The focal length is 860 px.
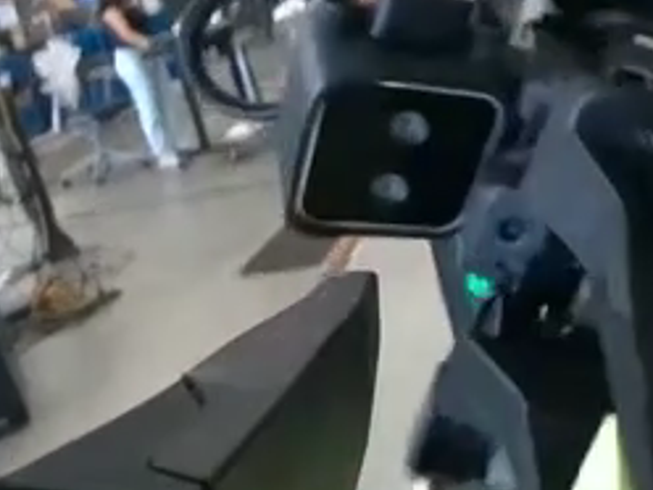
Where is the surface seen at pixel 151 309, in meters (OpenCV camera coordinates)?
(-0.760, 0.280, 4.127)

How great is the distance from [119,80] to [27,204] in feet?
4.180

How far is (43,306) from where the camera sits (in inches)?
172.80

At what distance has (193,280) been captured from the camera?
4351 mm

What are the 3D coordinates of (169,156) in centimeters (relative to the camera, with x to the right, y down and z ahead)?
(-105.9, -63.1, 627.8)

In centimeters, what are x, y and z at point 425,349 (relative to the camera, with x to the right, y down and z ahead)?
(34.5, 35.3, 295.1)

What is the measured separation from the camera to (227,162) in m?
6.423

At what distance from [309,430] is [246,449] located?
0.013 meters

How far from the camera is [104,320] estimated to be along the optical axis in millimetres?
4200

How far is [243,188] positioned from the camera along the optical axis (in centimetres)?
565.9

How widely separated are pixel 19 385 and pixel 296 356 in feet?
11.600

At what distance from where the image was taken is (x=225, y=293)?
13.363ft

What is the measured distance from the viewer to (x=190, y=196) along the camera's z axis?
5758 mm

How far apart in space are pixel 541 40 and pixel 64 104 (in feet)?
19.285

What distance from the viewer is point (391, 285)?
11.654 feet

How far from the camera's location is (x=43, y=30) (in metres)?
5.601

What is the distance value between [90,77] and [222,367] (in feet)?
19.605

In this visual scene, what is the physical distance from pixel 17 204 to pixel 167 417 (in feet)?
16.979
